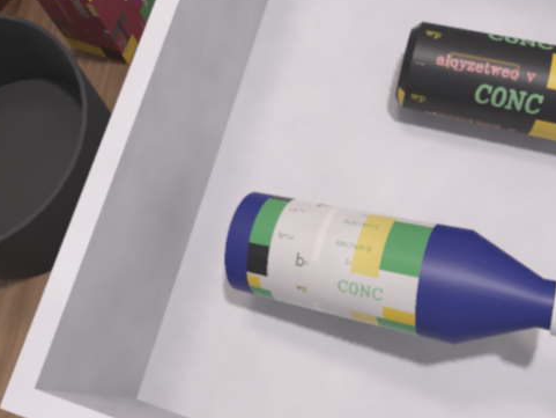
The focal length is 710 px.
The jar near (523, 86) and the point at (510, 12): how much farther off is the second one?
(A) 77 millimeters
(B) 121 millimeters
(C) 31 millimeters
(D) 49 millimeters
A
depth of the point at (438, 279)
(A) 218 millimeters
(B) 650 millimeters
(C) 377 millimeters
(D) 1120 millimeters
C
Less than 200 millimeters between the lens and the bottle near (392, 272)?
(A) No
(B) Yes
A
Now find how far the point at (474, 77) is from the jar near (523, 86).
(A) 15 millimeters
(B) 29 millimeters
B
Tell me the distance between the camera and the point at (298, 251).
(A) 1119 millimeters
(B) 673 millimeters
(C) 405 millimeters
C
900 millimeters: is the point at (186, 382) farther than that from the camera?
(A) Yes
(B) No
B
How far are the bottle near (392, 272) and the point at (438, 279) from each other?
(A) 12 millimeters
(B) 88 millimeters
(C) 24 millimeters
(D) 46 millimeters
C
